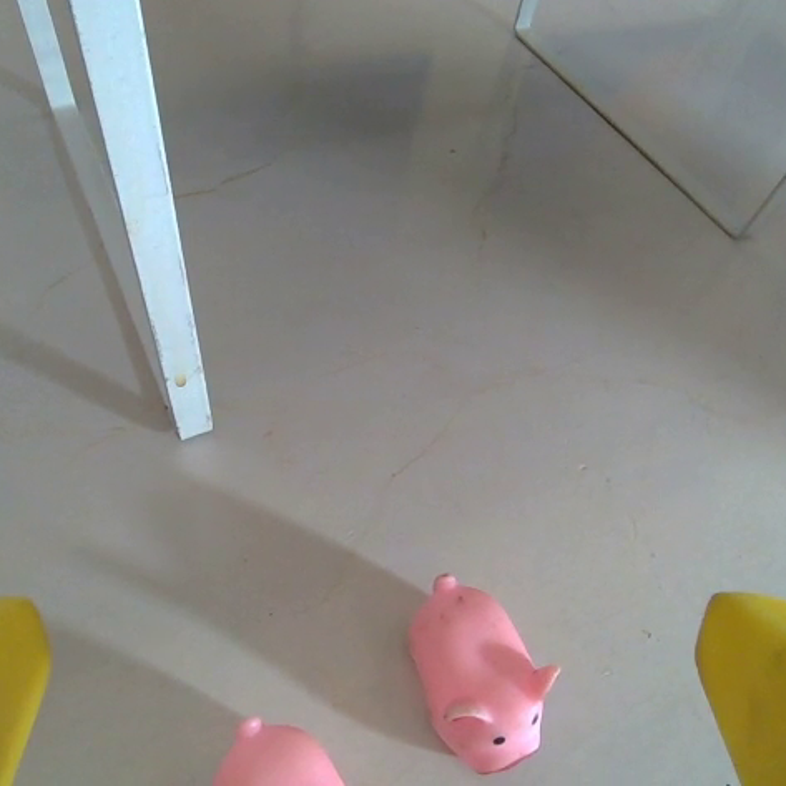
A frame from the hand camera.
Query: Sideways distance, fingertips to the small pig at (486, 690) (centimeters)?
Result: Approximately 3.0 centimeters right.
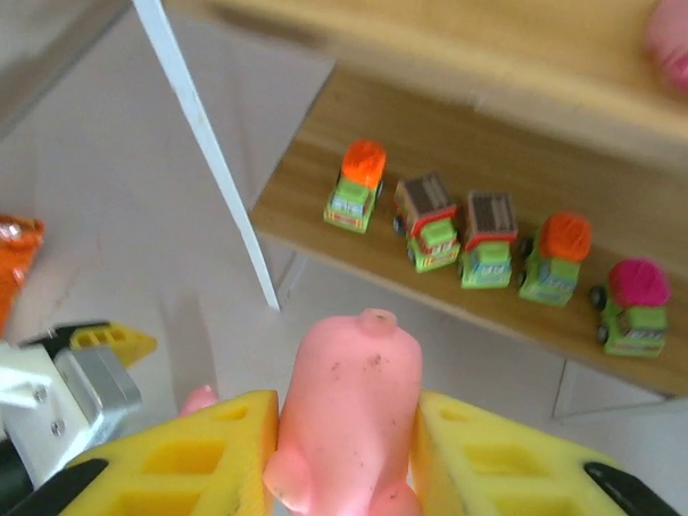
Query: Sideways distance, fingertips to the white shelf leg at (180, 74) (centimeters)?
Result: Approximately 6.5 centimeters left.
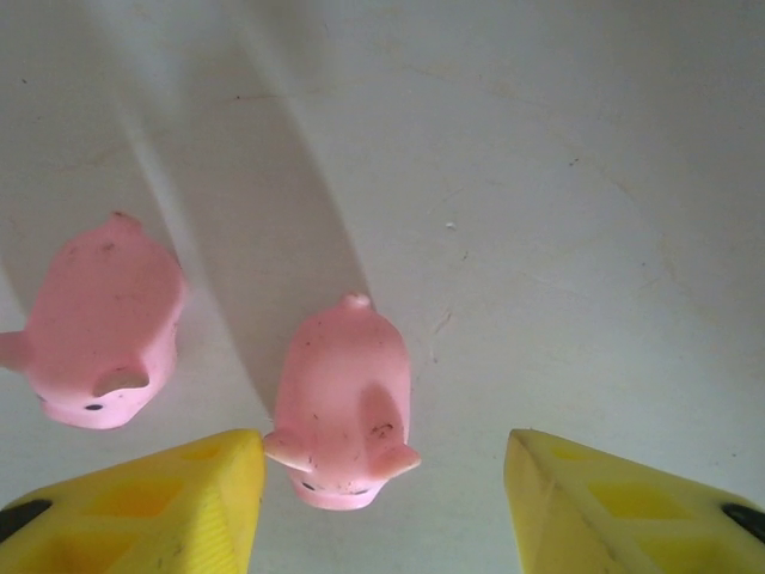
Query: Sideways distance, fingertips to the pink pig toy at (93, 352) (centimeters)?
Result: Approximately 6.1 centimeters left.
